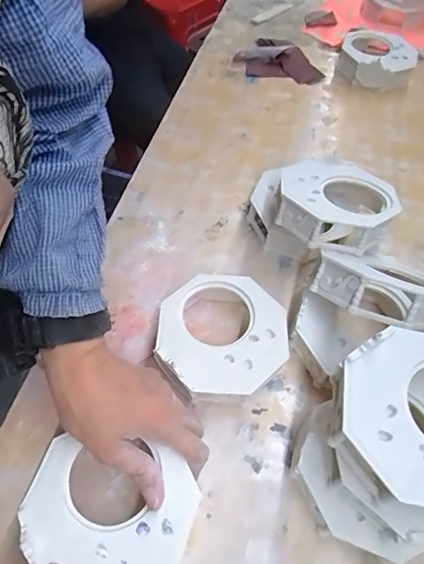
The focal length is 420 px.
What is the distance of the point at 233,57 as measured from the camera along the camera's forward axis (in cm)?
66.2

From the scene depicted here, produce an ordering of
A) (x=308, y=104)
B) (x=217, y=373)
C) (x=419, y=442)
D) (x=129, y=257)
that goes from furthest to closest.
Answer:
1. (x=308, y=104)
2. (x=129, y=257)
3. (x=217, y=373)
4. (x=419, y=442)

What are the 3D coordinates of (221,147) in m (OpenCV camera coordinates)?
(0.013, -0.182, 0.571)

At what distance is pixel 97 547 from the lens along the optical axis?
28.3 centimetres

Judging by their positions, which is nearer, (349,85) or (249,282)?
(249,282)

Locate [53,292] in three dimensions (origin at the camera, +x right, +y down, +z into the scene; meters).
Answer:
(-0.111, 0.007, 0.297)

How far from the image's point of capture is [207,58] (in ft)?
2.117

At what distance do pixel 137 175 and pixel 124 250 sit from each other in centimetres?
11.2

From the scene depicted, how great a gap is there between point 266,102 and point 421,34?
33.3cm

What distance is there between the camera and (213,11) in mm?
1332

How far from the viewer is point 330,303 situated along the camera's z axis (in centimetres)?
38.7

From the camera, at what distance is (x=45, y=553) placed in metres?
0.280

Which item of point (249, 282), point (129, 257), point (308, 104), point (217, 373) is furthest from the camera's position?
point (308, 104)

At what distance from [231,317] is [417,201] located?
30.1 centimetres

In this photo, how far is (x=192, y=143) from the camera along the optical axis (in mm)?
566

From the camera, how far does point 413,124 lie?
2.091 feet

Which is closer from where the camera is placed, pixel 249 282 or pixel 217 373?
pixel 217 373

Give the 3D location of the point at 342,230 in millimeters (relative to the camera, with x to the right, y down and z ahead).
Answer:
(139, -55, 448)

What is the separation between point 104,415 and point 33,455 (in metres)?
0.104

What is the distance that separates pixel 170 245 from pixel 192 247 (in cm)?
2.6

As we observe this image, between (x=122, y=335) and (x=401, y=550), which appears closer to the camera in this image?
(x=401, y=550)

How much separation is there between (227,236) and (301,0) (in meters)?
0.583

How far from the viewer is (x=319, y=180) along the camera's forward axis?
0.425 metres
